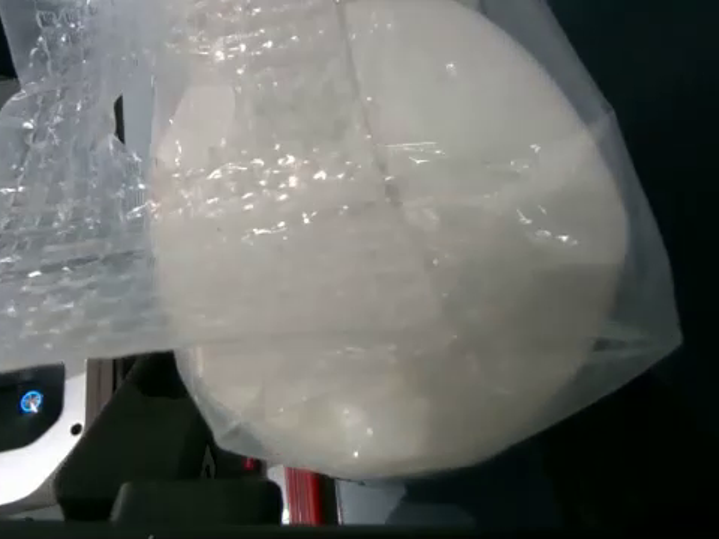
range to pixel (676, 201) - 24 centimeters
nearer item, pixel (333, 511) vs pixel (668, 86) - Pixel (333, 511)
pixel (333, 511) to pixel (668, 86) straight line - 27 centimeters
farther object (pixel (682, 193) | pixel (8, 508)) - Pixel (8, 508)
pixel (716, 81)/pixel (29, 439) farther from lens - Pixel (29, 439)
